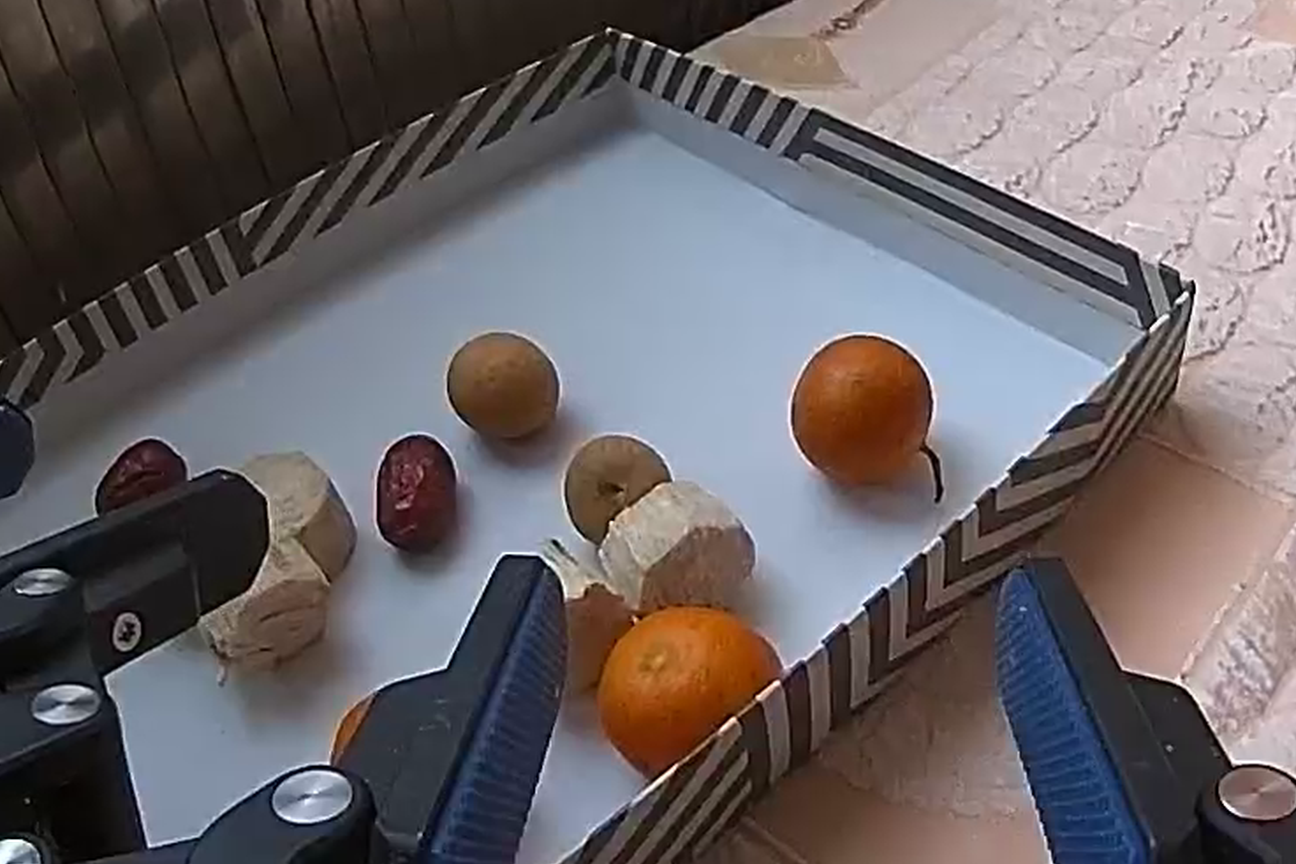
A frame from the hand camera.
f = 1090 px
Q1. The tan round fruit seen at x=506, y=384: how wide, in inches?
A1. 1in.

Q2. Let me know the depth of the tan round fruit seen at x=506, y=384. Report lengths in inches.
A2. 10in.

